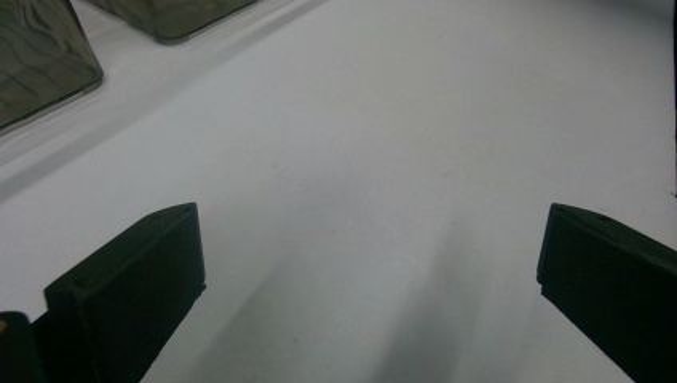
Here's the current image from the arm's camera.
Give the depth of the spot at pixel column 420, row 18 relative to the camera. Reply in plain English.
The estimated depth of the spot at pixel column 420, row 18 from the camera is 0.249 meters.
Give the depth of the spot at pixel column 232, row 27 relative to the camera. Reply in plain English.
The estimated depth of the spot at pixel column 232, row 27 from the camera is 0.211 meters.
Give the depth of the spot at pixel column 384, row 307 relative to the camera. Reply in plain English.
The estimated depth of the spot at pixel column 384, row 307 from the camera is 0.122 meters.
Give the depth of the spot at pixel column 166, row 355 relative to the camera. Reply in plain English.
The estimated depth of the spot at pixel column 166, row 355 from the camera is 0.105 meters.
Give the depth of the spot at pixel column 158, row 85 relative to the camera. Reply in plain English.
The estimated depth of the spot at pixel column 158, row 85 from the camera is 0.173 meters.
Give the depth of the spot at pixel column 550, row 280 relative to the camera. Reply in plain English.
The estimated depth of the spot at pixel column 550, row 280 from the camera is 0.084 meters.
